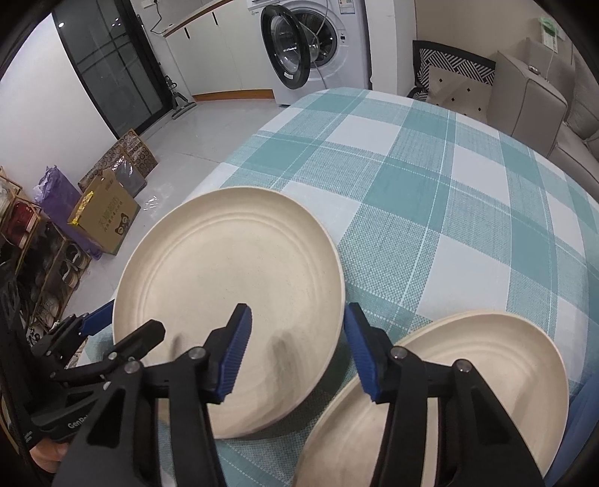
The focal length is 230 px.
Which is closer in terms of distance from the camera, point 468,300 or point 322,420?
point 322,420

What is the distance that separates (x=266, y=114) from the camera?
1267 mm

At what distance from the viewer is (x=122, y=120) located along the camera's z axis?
1364 mm

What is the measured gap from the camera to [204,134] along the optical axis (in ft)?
4.360

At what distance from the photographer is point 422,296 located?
14.2cm

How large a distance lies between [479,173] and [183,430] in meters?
0.305

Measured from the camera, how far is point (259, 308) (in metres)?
0.156

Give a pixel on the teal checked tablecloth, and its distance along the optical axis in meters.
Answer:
[412, 195], 0.188 meters

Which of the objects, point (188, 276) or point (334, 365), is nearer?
point (334, 365)

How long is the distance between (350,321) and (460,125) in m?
0.328

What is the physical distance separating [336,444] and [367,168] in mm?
233

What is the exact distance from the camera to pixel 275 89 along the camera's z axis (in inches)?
46.13

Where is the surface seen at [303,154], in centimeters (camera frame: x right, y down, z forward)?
(0.7, -10.5, 24.3)

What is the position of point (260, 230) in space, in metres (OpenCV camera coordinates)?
(-0.030, -0.015, 0.186)

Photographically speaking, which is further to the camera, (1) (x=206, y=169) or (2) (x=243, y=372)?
(1) (x=206, y=169)

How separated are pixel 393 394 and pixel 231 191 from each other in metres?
0.189

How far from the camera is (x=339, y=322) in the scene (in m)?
0.120

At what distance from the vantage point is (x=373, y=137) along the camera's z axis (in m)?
0.241
